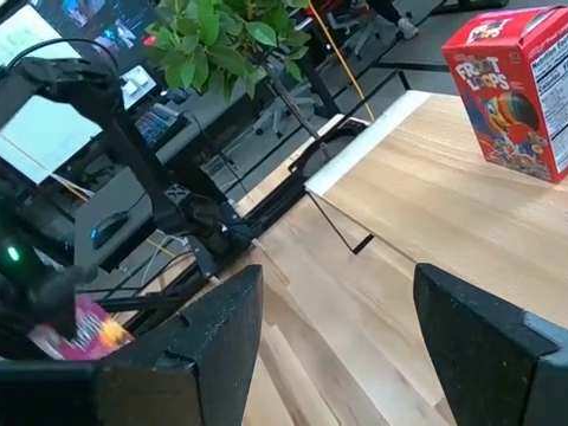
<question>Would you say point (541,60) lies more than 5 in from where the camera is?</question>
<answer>yes</answer>
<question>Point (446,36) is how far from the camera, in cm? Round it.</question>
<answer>It's roughly 284 cm from the lens.</answer>
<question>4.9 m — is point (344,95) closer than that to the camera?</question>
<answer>yes</answer>
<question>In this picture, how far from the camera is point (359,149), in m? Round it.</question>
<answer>Maybe 0.49 m.</answer>
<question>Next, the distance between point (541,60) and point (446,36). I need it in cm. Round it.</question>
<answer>Approximately 308 cm.</answer>
